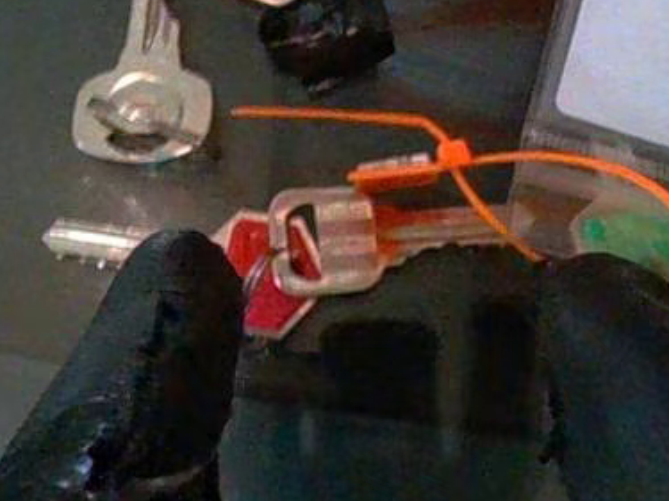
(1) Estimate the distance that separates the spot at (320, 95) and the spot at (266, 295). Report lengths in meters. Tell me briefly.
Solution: About 0.042m, straight-line.
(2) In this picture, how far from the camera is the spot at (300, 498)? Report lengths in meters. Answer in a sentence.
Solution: It's roughly 0.130m from the lens.
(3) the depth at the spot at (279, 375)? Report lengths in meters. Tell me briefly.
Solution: 0.135m.
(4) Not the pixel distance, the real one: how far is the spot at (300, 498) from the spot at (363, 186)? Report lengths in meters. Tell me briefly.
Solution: Looks like 0.057m.
